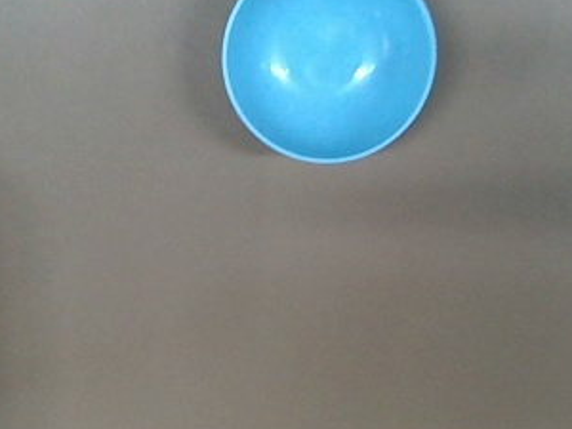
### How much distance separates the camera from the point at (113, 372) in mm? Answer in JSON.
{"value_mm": 597}

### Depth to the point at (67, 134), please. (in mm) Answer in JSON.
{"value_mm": 538}

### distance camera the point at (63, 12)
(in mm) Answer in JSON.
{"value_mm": 511}

